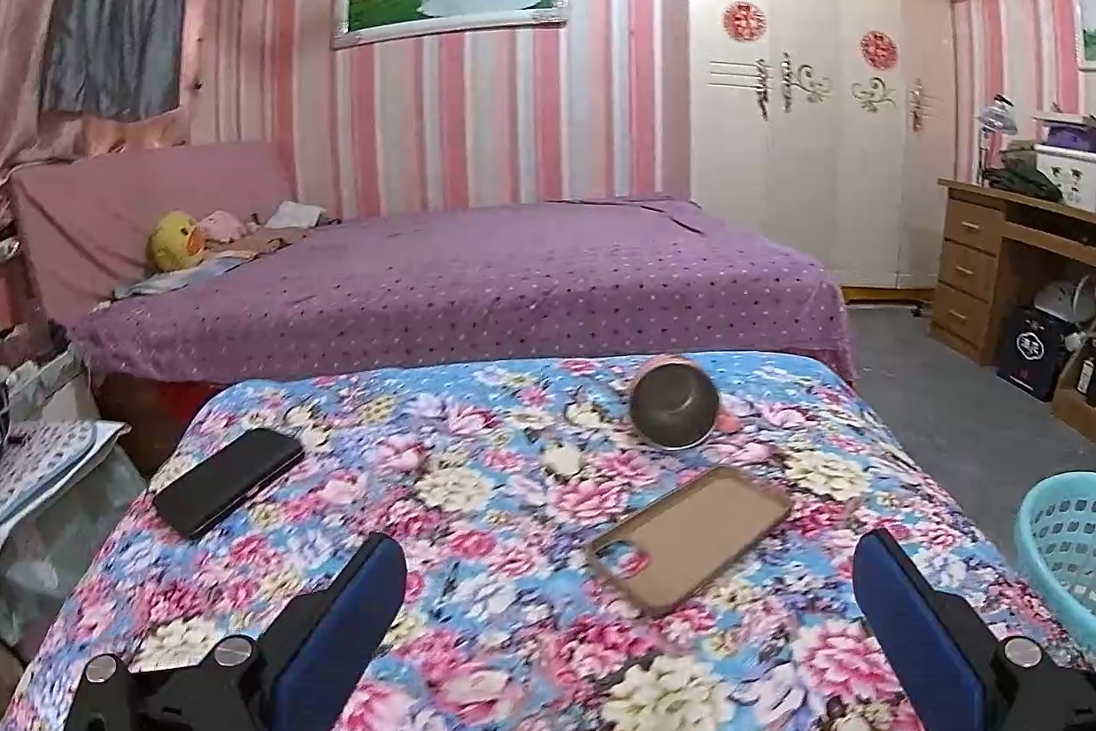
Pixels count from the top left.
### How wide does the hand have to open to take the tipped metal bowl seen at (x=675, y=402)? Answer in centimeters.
Around 8.4 centimeters across.

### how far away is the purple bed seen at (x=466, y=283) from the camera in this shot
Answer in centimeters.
Around 113.3 centimeters.

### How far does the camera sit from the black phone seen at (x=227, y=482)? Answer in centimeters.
Maybe 37.7 centimeters.

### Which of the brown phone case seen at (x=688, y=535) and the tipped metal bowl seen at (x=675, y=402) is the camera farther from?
The tipped metal bowl is the more distant one.

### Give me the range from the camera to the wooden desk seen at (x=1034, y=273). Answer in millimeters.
Roughly 1778 millimeters.

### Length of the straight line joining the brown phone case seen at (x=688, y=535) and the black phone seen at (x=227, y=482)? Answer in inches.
Somewhere around 15.3 inches.

